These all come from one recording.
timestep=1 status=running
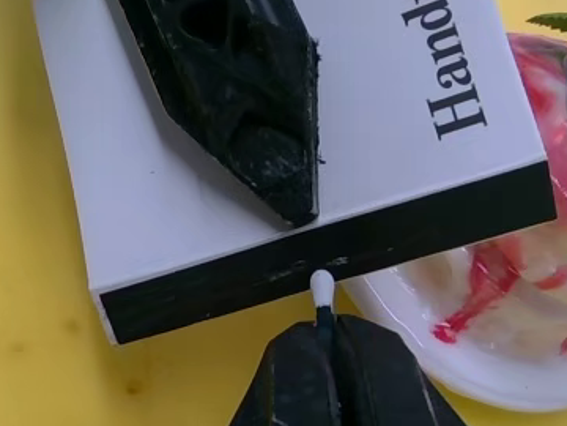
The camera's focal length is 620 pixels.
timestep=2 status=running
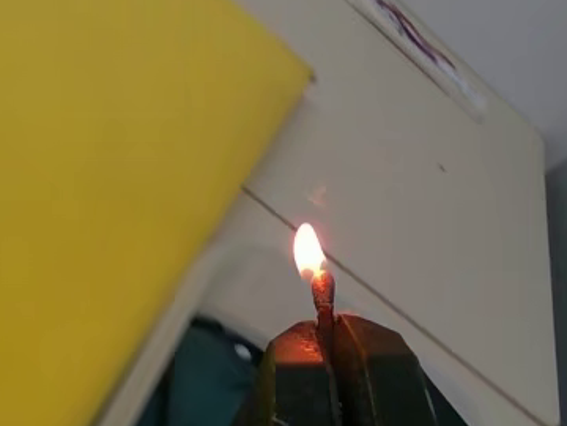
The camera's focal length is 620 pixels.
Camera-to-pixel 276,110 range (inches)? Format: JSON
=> {"answer_in": 16.2}
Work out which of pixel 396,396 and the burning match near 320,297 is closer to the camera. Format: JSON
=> {"answer": "pixel 396,396"}
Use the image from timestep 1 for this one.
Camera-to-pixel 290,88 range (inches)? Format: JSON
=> {"answer_in": 4.1}
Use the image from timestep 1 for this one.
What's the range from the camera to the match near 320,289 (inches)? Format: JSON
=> {"answer_in": 4.3}
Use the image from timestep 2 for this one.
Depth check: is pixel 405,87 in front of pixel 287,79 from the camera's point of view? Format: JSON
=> {"answer": false}
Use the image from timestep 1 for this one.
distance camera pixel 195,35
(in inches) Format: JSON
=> {"answer_in": 4.2}
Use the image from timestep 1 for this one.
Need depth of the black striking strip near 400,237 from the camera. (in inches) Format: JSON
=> {"answer_in": 4.3}
